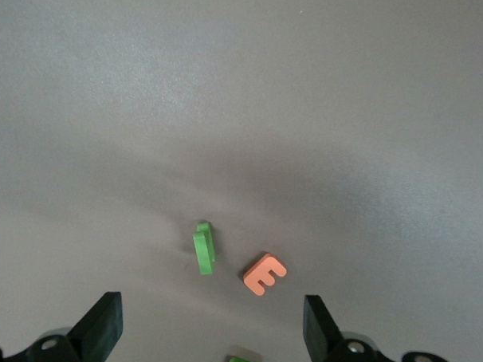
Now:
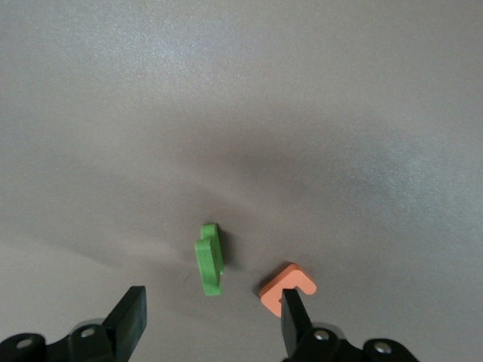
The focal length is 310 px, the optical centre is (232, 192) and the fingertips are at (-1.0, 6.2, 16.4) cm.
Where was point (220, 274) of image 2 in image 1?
[212, 261]
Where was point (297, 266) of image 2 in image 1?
[272, 255]
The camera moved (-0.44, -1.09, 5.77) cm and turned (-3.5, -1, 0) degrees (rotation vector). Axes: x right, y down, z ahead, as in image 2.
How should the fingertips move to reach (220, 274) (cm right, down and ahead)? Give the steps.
Match in image 1: (212, 261)
Lens distortion: small
Corrected for the turn = (212, 261) rotated by (3.5, 1, 0) degrees = (218, 241)
Disparity in y = 241 - 274 = -33 px
Pixels from centre = 241 - 192 = 49 px
Depth = (focal length · move down - pixels from centre · move ahead) / disparity = (310 · (-1.09) - 49 · 5.77) / (-33) = (-337.9 - 282.73) / (-33) = -620.63 / (-33) = 18.8 cm
Right of the camera = (x - centre x) · depth / focal length = (220 - 232) · 18.8 / 310 = -0.7 cm
Down from the camera = (y - centre y) · depth / focal length = (274 - 192) · 18.8 / 310 = 5.0 cm
Offset = (right, down, depth) - fingertips = (-0.7, 5.0, 18.8) - (-1.0, 6.2, 16.4) = (0.3, -1.2, 2.4) cm
Between the fingers? no
